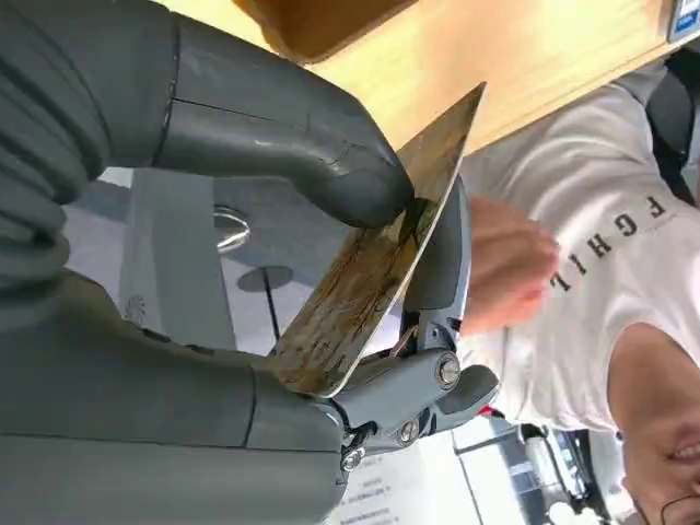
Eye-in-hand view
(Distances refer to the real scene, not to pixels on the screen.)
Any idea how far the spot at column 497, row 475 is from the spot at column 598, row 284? 4.207 meters
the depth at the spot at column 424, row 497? 3.696 meters
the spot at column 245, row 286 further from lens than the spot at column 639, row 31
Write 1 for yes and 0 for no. 1
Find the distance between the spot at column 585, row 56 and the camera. 0.419 meters
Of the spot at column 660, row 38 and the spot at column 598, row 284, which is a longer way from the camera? the spot at column 598, row 284
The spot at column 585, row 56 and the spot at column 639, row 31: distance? 0.052 meters
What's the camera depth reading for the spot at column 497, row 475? 4.226 meters
